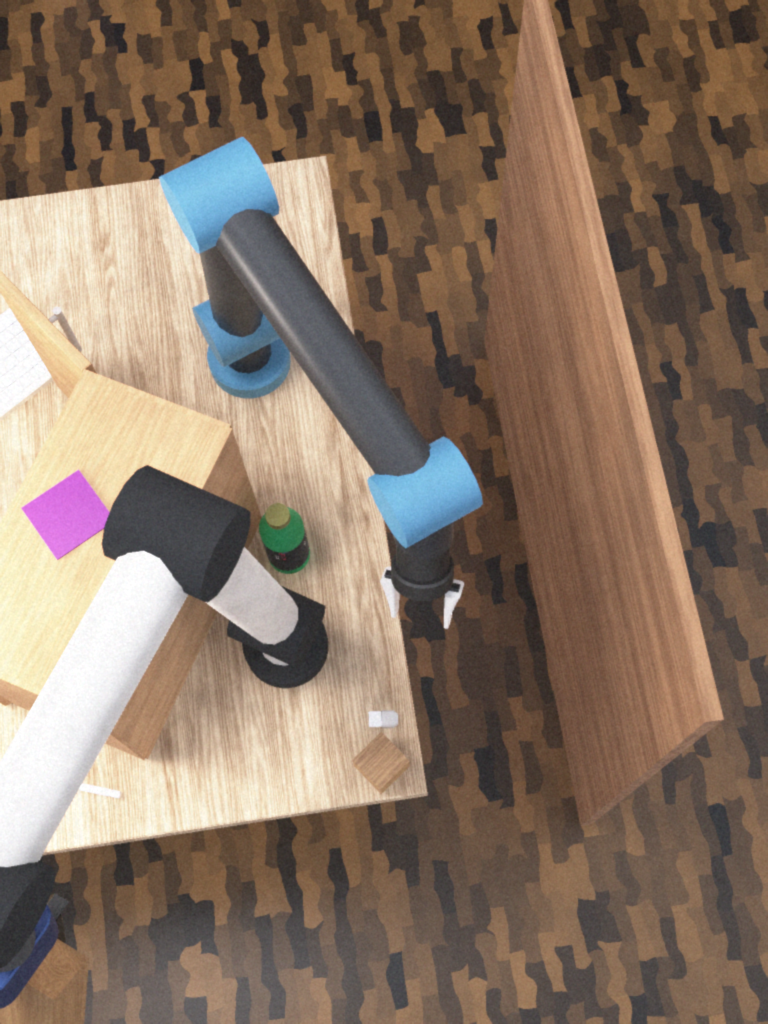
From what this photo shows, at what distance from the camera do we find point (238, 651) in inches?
64.25

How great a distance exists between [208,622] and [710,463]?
123.8 centimetres

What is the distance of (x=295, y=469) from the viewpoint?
171.8 cm

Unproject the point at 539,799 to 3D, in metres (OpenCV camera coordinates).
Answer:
(0.280, 0.519, 2.251)

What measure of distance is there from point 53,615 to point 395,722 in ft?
1.536

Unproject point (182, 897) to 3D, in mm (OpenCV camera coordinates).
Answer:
(-356, 681, 2205)

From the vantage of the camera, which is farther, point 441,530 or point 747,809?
point 747,809

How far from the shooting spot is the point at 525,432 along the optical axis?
220.0 cm

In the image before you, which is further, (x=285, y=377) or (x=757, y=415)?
(x=757, y=415)

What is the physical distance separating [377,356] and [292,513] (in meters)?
1.055

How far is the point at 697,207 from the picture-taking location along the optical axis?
105.09 inches

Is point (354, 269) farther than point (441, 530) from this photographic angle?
Yes

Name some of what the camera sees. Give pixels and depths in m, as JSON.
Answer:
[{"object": "cube", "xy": [381, 762], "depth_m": 1.529}, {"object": "plug", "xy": [383, 719], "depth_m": 1.581}]

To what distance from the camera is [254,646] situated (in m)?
1.490

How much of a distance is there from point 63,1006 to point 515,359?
1.375m

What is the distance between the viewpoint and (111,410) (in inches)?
55.92

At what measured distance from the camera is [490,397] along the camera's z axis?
2526 mm

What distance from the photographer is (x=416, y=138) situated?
108.05 inches
